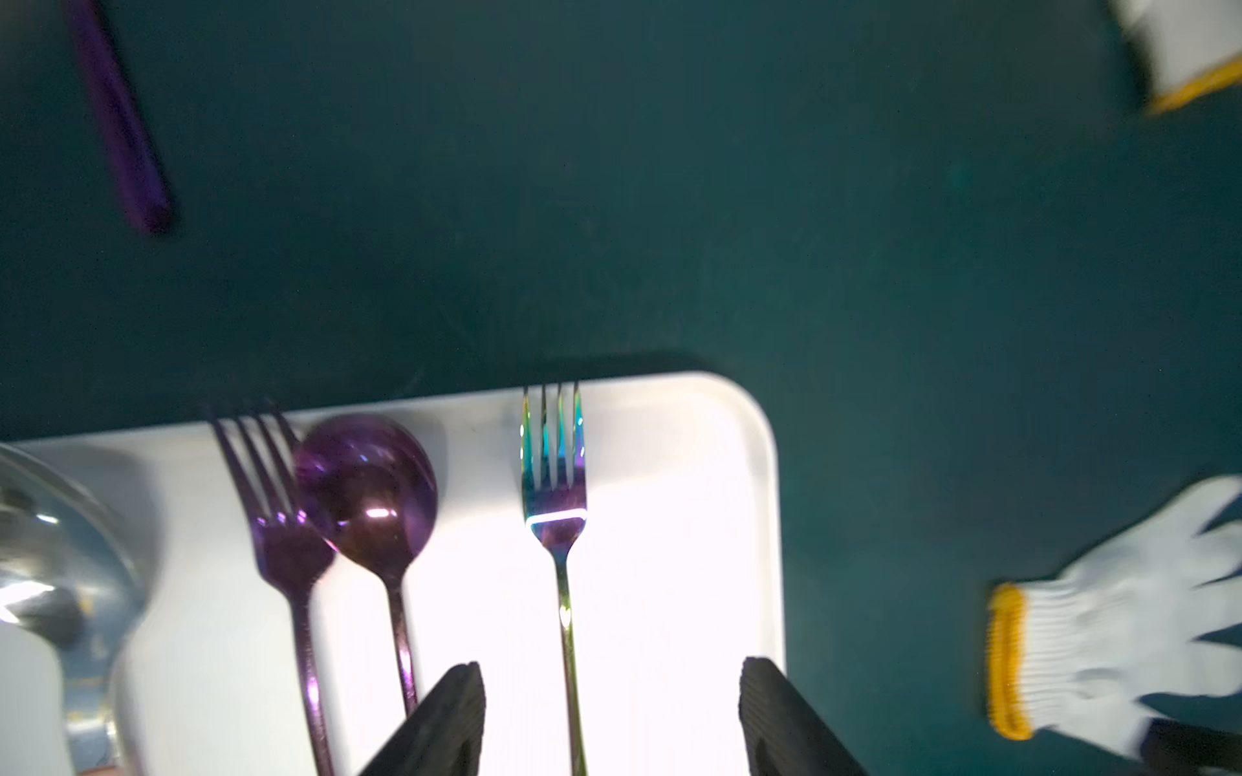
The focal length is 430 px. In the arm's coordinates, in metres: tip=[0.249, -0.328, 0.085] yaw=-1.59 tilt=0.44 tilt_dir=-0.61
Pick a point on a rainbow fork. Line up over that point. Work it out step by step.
Rainbow fork: pixel (554, 484)
Going straight down, the gripper lands at: (569, 522)
Gap right in the image: about -0.005 m
Gap up in the image: about 0.014 m
Image right, in the arm's axes = (cos(yaw), sin(yaw)) = (cos(-1.59), sin(-1.59)) = (-0.019, -1.000)
Image up, in the arm's axes = (-sin(yaw), cos(yaw)) = (1.000, -0.019)
Move = gap right * image right + gap up * image up = -0.005 * (-0.019, -1.000) + 0.014 * (1.000, -0.019) = (0.014, 0.005) m
Target = tip + move = (0.249, -0.328) + (0.014, 0.005) = (0.263, -0.323) m
Length of the move = sqrt(0.014^2 + 0.005^2) = 0.015 m
Lined up already (within 0.02 m)? 0.015 < 0.02, so yes
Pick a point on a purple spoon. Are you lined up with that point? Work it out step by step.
Purple spoon: pixel (370, 489)
Going straight down, the gripper lands at: (569, 522)
Gap right in the image: about -0.063 m
Gap up in the image: about 0.020 m
Image right, in the arm's axes = (cos(yaw), sin(yaw)) = (cos(-1.59), sin(-1.59)) = (-0.019, -1.000)
Image up, in the arm's axes = (-sin(yaw), cos(yaw)) = (1.000, -0.019)
Move = gap right * image right + gap up * image up = -0.063 * (-0.019, -1.000) + 0.020 * (1.000, -0.019) = (0.021, 0.063) m
Target = tip + move = (0.249, -0.328) + (0.021, 0.063) = (0.270, -0.265) m
Length of the move = sqrt(0.021^2 + 0.063^2) = 0.066 m
Lined up (within 0.02 m)? 0.066 >= 0.02, so no
